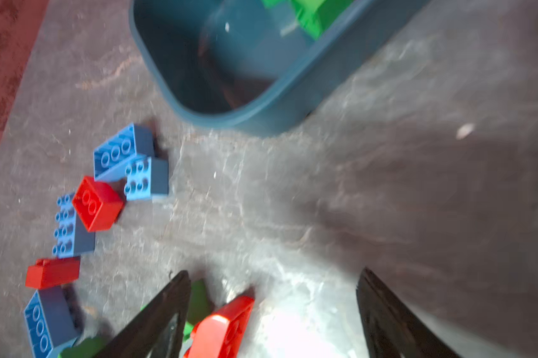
The axial distance from the jaws to the loose bricks @ column 97, row 203 is 112 millimeters.
Centering the tool tip on the loose bricks @ column 97, row 203 calls for a sideways translation of 169 millimeters left.
To point right at the red wedge @ column 224, row 323, I need to shift 26 millimeters left and 48 millimeters down.
